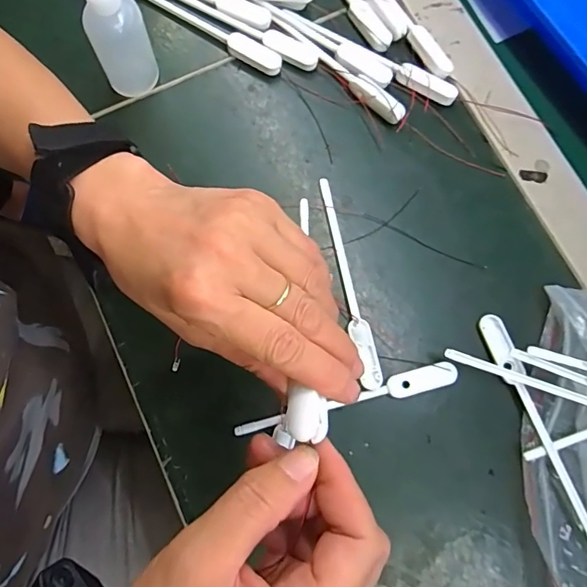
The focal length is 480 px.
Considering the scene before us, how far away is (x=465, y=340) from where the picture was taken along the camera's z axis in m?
0.33

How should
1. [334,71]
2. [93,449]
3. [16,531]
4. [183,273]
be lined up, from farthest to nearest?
1. [93,449]
2. [334,71]
3. [16,531]
4. [183,273]

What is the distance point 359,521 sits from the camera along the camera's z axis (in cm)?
19.5

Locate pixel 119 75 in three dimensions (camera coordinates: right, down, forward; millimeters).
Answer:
(-128, -160, 334)

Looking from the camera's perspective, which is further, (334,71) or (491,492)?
(334,71)

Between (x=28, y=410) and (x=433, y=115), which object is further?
(x=433, y=115)

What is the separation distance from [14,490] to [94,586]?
0.10 meters

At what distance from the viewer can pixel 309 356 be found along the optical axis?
0.21 meters

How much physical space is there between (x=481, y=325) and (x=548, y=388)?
51 mm

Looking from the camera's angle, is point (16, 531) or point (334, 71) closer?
point (16, 531)

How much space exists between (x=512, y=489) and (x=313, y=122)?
0.27 m

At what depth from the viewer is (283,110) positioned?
0.35 metres

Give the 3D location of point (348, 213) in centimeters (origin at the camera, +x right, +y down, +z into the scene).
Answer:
(3.8, -5.7, 34.3)

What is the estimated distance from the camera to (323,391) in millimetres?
214

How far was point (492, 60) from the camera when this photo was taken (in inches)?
14.50

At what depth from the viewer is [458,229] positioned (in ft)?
1.14

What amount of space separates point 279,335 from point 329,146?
19.6 centimetres

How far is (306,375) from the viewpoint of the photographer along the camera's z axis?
0.687 feet

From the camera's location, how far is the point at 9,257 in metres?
0.41

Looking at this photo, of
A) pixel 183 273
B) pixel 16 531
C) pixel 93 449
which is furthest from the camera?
pixel 93 449

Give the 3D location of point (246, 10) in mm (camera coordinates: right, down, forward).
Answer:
(-36, -216, 353)

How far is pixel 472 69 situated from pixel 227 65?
0.597 ft

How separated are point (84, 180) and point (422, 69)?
255 millimetres
